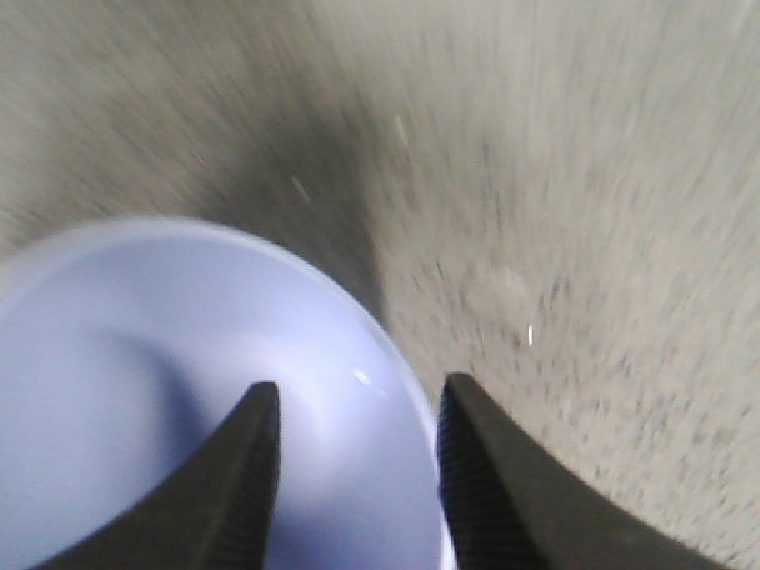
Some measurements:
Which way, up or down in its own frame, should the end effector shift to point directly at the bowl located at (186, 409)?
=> down
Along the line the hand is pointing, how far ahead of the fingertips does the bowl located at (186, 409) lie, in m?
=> around 0.100 m
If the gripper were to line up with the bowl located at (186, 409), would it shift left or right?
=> left
